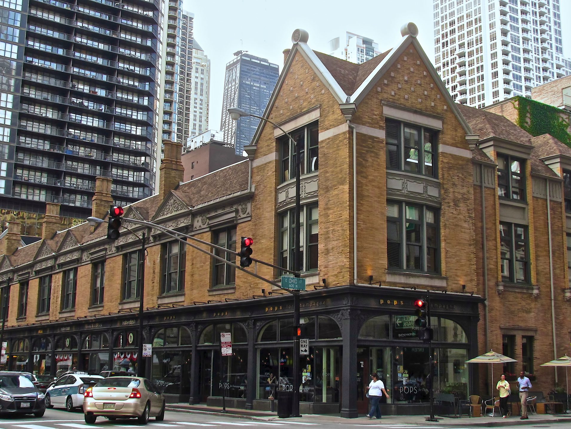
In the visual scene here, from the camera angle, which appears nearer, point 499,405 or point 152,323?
point 499,405

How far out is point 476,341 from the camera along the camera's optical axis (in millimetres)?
28820

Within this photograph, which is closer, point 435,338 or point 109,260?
point 435,338

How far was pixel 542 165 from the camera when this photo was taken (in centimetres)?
3490

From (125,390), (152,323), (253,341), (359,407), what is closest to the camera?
(125,390)

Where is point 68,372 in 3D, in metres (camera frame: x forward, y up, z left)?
(30.90, -6.85, 9.45)

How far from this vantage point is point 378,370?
26.4 m

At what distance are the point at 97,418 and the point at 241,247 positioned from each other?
778cm

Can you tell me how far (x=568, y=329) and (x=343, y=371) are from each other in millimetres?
13419

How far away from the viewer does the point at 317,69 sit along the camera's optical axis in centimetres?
2939

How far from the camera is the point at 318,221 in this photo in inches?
1105

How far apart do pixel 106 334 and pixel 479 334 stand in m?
24.6

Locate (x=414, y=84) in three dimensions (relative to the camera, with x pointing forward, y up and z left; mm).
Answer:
(29857, 5484, -5472)

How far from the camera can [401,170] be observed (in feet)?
93.8

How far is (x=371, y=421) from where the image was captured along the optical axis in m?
23.5

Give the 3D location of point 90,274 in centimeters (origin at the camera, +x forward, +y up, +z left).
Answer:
(4815, -408, 1326)

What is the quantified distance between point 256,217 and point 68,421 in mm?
12987

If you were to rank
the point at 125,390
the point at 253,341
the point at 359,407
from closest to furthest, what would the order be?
the point at 125,390 < the point at 359,407 < the point at 253,341

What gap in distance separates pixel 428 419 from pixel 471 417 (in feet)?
9.68

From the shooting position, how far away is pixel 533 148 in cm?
3404

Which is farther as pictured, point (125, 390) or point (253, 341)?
point (253, 341)

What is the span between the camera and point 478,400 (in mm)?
27139

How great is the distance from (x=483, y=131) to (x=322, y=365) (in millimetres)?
13753
